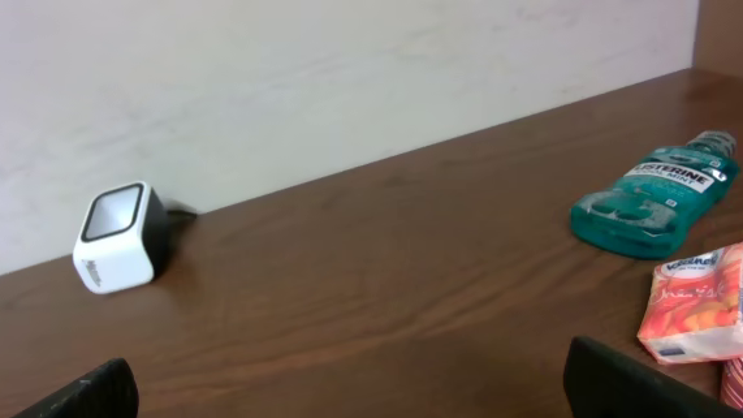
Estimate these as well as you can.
Query: What's the approach distance from the fingertips to the teal mouthwash bottle @ (652, 193)?
1. 13.3 cm 2. 24.0 cm
Result: 2.
Query: What is the projected distance from the fingertips to the small orange box @ (704, 306) along the approach direction?
1. 22.8 cm 2. 12.4 cm 3. 6.7 cm 4. 41.9 cm
Result: 2.
Query: The small orange box @ (704, 306), left or right of the fingertips, and how much?
1. left 20.2 cm 2. right 20.2 cm
Result: 2.
